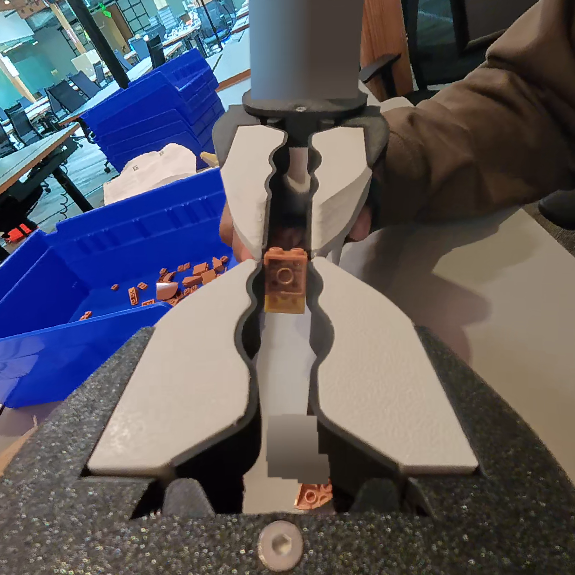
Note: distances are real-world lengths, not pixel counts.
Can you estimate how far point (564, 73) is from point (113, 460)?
Roughly 38.3 centimetres.

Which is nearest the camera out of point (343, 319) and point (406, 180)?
Point (343, 319), it seems.

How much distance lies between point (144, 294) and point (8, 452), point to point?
20.6 centimetres

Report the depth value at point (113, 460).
Around 6.4 centimetres.

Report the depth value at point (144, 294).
I'd say 46.7 centimetres.

